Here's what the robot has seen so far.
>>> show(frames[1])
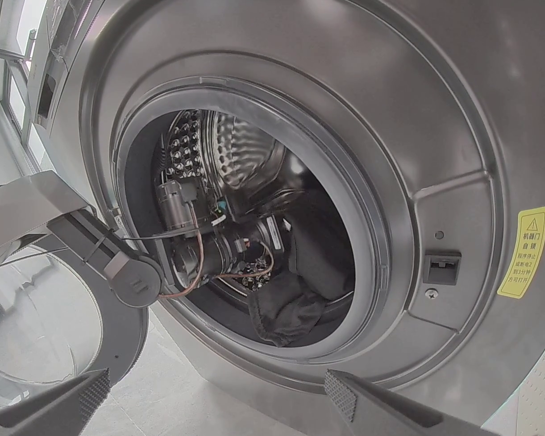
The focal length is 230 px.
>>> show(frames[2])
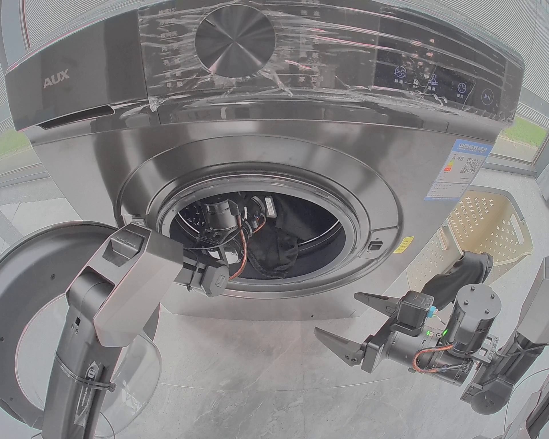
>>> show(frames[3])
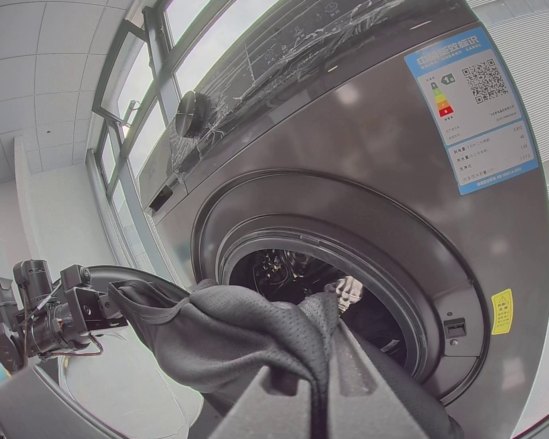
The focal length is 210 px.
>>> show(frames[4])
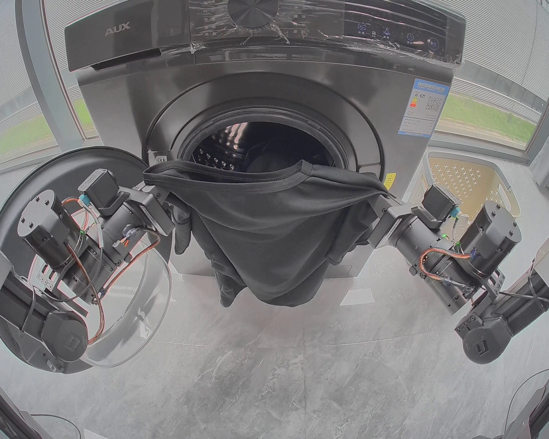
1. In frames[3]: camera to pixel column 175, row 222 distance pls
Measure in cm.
Pixel column 175, row 222 appears at a camera distance of 37 centimeters.
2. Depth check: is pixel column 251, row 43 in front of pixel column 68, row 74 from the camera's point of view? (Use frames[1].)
yes
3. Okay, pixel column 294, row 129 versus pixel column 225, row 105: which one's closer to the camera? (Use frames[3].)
Between pixel column 294, row 129 and pixel column 225, row 105, the one closer to the camera is pixel column 294, row 129.
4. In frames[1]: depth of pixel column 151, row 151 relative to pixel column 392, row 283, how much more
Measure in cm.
Pixel column 151, row 151 is more remote from the camera than pixel column 392, row 283 by 10 centimeters.
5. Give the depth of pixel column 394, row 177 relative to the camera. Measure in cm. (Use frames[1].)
Relative to the camera, pixel column 394, row 177 sits at a depth of 12 centimeters.
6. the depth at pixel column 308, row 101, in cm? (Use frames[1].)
The depth of pixel column 308, row 101 is 13 centimeters.
